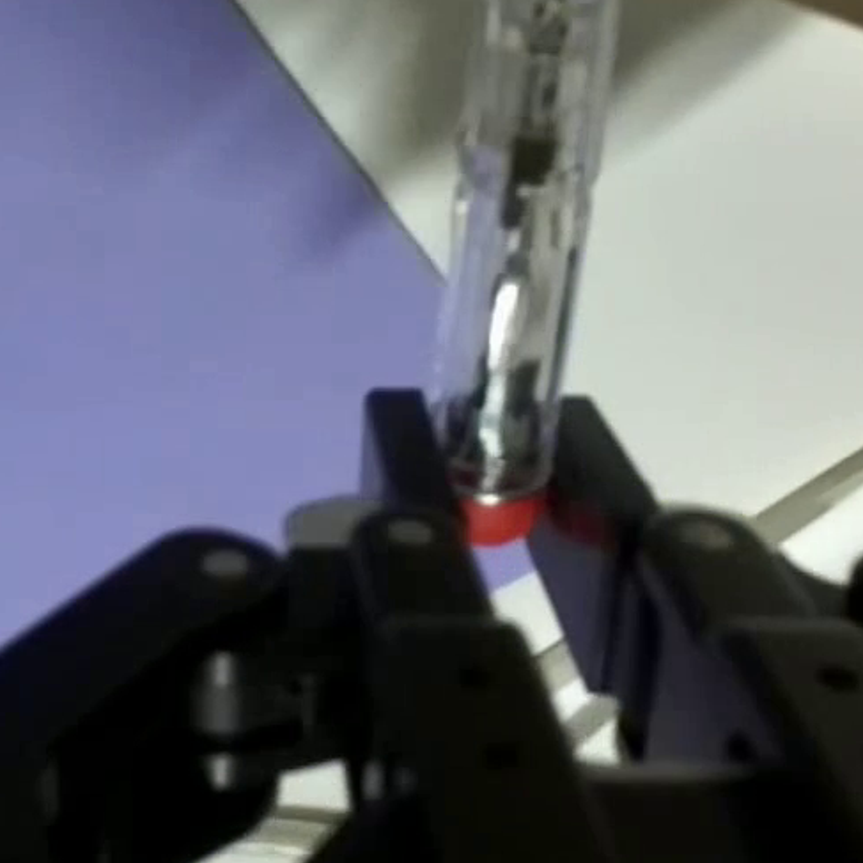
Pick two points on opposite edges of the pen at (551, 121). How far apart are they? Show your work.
True size ≈ 1.6 cm
Edge pixels: (462, 108), (601, 129)
Size in the image = √((601 - 462)² + (129 - 108)²) = 141 px
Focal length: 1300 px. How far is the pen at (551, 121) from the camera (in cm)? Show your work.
Distance = focal length · true size / size in the image = 1300 · 1.6 / 141 = 14.8 cm
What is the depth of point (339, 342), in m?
0.228
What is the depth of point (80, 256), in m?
0.218
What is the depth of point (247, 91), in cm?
20.3
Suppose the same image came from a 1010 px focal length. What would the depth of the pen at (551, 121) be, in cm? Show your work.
Distance = focal length · true size / size in the image = 1010 · 1.6 / 141 = 11.5 cm
